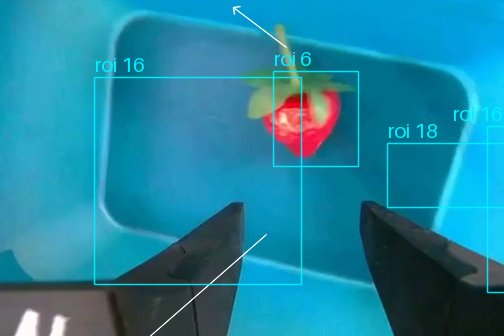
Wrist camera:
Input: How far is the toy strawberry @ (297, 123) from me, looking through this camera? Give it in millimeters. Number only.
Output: 129
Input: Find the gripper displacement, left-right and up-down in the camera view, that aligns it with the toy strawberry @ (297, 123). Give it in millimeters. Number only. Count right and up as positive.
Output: [-2, 25]
